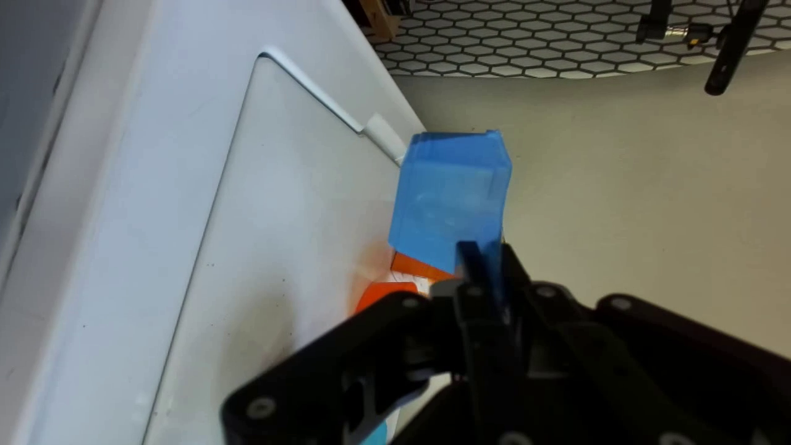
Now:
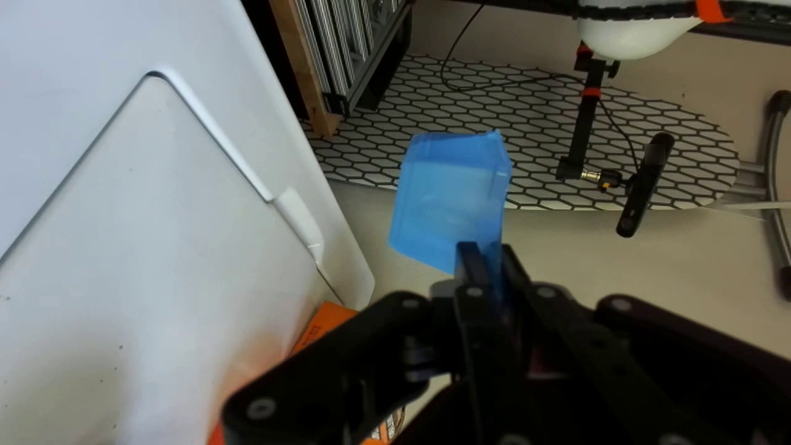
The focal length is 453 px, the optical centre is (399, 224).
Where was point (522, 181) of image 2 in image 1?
[597, 46]
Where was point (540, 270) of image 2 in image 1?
[619, 139]
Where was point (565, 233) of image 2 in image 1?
[646, 96]
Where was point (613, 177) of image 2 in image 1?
[702, 31]
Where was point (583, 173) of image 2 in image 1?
[667, 31]
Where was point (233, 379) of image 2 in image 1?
[358, 283]
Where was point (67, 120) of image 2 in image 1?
[215, 122]
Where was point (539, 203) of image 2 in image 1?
[616, 68]
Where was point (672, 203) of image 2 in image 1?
[773, 44]
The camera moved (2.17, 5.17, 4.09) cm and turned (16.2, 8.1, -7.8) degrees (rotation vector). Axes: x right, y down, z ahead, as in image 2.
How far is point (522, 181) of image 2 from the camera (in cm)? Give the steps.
Match in image 1: (597, 46)
Lens distortion: small
Without the rotation = (597, 46) rotated by (-16.2, -8.1, 7.8) degrees = (527, 208)
Parallax in y = 208 - 181 = 27 px
Pixels from centre = 208 - 224 = -16 px
Depth = (focal length × move down - pixels from centre × move ahead) / parallax = (453 × 5.17 - (-16) × 4.09) / 27 = (2342.01 - (-65.44)) / 27 = 2407.45 / 27 = 89.2 cm
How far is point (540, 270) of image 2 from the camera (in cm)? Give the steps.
Match in image 1: (619, 139)
Lens distortion: small
Without the rotation = (619, 139) rotated by (-16.2, -8.1, 7.8) degrees = (544, 294)
Parallax in y = 294 - 270 = 24 px
Pixels from centre = 294 - 224 = 70 px
Depth = (focal length × move down - pixels from centre × move ahead) / parallax = (453 × 5.17 - 70 × 4.09) / 24 = (2342.01 - 286.3) / 24 = 2055.71 / 24 = 85.7 cm
